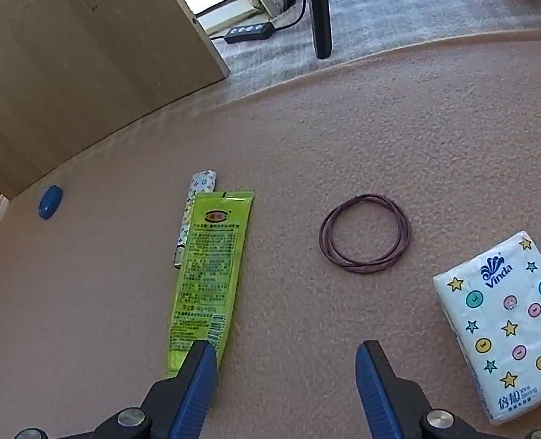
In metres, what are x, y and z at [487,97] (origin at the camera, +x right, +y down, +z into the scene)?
(0.150, -0.090, 0.211)

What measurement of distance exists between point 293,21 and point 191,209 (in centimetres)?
25.5

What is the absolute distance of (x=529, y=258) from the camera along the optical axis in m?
0.131

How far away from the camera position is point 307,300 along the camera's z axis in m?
0.206

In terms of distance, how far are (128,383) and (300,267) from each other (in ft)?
0.529

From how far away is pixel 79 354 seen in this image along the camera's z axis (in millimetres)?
283

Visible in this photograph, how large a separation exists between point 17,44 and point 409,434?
52.8cm

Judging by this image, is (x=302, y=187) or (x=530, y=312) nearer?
(x=530, y=312)

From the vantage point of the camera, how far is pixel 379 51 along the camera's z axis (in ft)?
0.933

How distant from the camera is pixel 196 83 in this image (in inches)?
15.03

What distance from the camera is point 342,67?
0.290 metres

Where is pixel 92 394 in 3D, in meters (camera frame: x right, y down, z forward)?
(-0.154, 0.144, 0.253)

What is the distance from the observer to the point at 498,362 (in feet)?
0.389

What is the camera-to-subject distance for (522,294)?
0.126 m

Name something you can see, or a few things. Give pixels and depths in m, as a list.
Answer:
- wood board (49, 44): 0.341 m
- green tube (212, 277): 0.232 m
- tissue pack (515, 325): 0.122 m

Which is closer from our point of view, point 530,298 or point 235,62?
point 530,298

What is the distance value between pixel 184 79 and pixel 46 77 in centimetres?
19.8

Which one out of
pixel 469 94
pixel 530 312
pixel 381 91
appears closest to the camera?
pixel 530 312
